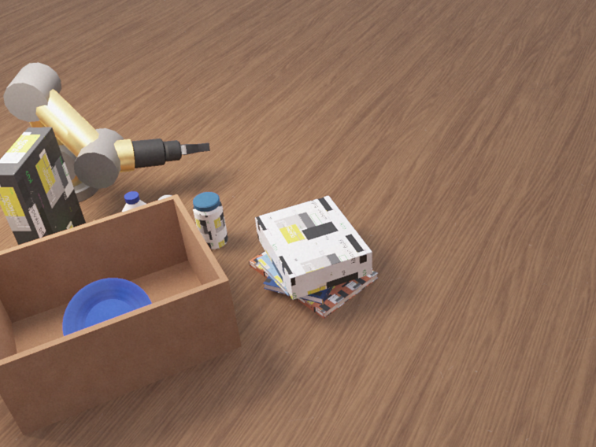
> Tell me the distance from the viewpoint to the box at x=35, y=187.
1.31 meters
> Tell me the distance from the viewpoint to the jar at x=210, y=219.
1.39 meters
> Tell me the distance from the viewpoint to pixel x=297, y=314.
1.27 meters
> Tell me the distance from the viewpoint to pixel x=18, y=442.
1.08 meters
